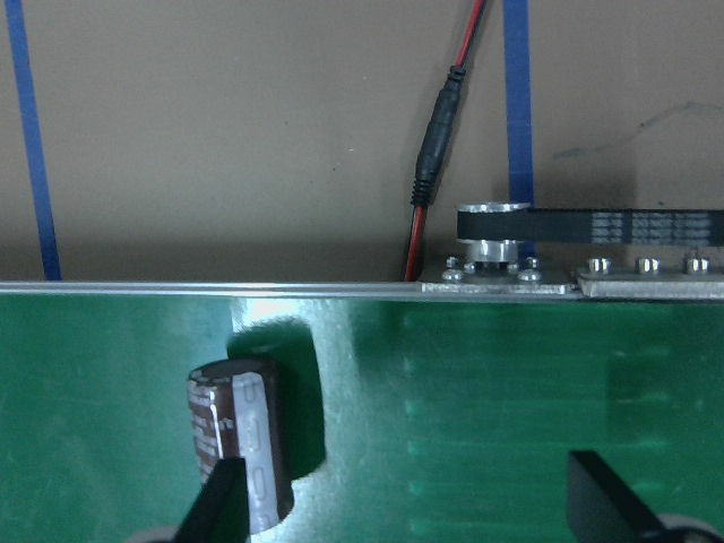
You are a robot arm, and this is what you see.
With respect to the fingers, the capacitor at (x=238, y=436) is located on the left.
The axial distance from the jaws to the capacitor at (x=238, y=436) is 2 centimeters.
